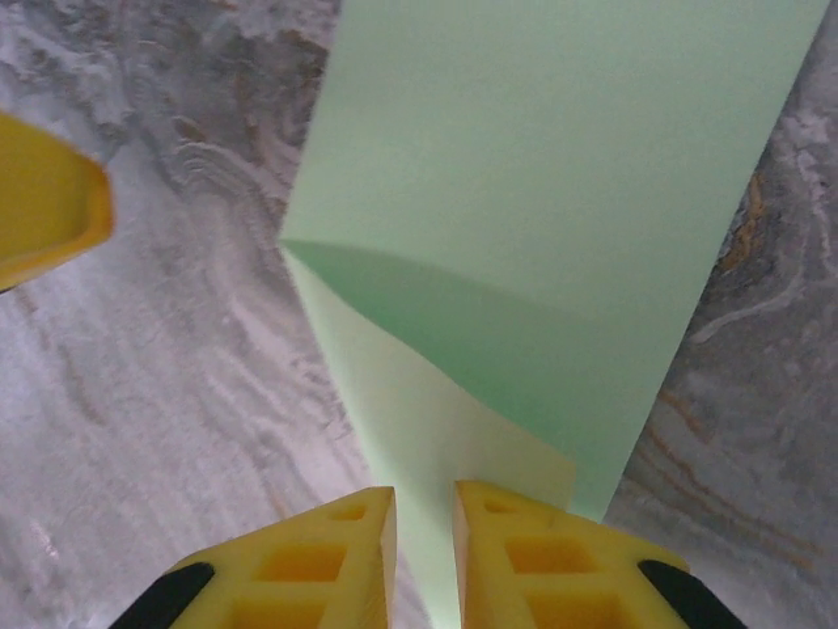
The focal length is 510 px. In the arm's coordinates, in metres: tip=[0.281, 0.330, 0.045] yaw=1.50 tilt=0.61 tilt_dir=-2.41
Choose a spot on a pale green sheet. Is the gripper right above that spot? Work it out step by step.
Pale green sheet: at (521, 180)
Going straight down, the gripper lands at: (465, 476)
Gap right in the picture ≈ 0.012 m
Gap up in the picture ≈ 0.063 m
Picture right, in the arm's axes = (cos(yaw), sin(yaw)) = (cos(1.50), sin(1.50)) = (0.071, 0.997)
Picture up, in the arm's axes = (-sin(yaw), cos(yaw)) = (-0.997, 0.071)
Move = gap right × picture right + gap up × picture up = 0.012 × (0.071, 0.997) + 0.063 × (-0.997, 0.071) = (-0.062, 0.016) m
Goal = tip + move = (0.281, 0.330) + (-0.062, 0.016) = (0.219, 0.346) m
Length of the move = √((-0.062)² + 0.016²) = 0.064 m
Lined up (within 0.02 m)? 0.064 ≥ 0.02, so no
